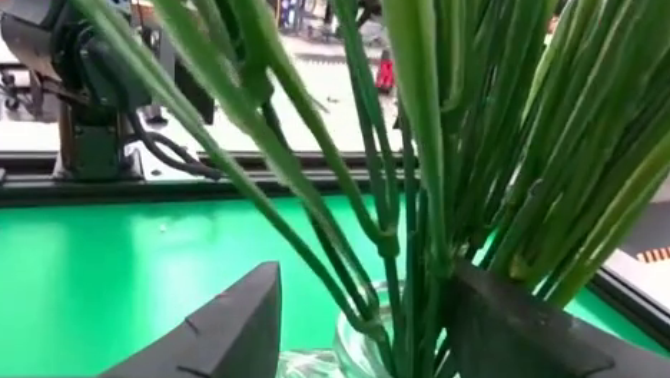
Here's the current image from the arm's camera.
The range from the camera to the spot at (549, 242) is 98 mm.
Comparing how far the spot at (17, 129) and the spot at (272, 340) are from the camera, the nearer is the spot at (272, 340).
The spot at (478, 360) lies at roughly 85 mm from the camera.
